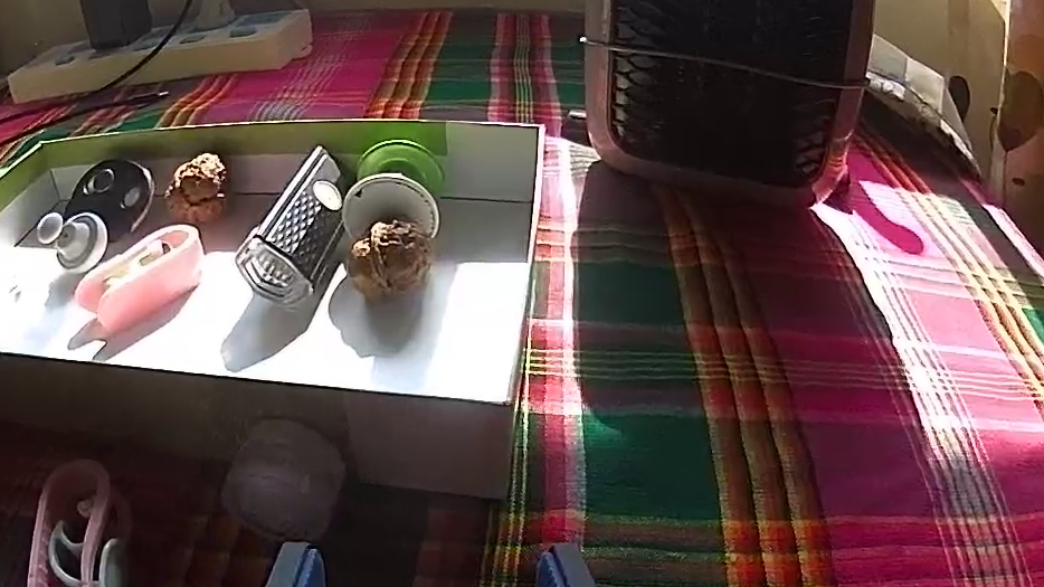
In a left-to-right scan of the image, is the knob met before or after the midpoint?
Before.
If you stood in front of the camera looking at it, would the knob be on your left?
No.
